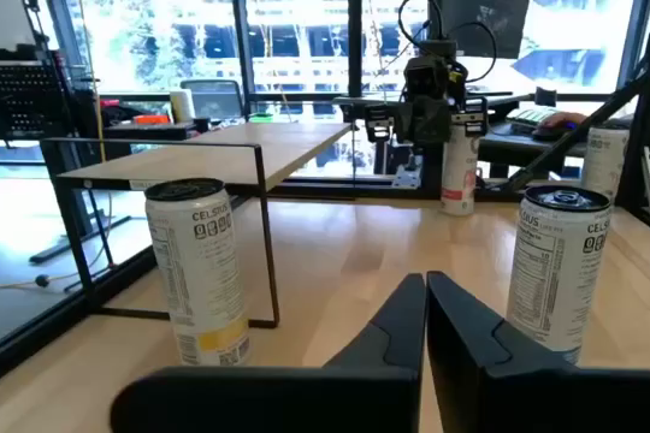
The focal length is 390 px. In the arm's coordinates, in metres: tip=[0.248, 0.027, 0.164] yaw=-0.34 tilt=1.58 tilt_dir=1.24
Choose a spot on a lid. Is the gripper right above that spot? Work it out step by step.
Lid: at (182, 190)
Spot straight below the gripper: below the picture
Error right in the picture ≈ -0.159 m
Error up in the picture ≈ 0.180 m
Picture right, in the arm's axes = (cos(yaw), sin(yaw)) = (cos(-0.34), sin(-0.34)) = (0.943, -0.333)
Picture up, in the arm's axes = (-sin(yaw), cos(yaw)) = (0.333, 0.943)
Move = error right * picture right + error up * picture up = -0.159 * (0.943, -0.333) + 0.180 * (0.333, 0.943) = (-0.090, 0.223) m
New position = tip + move = (0.248, 0.027) + (-0.090, 0.223) = (0.158, 0.250) m
Length of the move = sqrt((-0.090)^2 + 0.223^2) = 0.240 m
Lined up (within 0.02 m)? 0.240 >= 0.02, so no
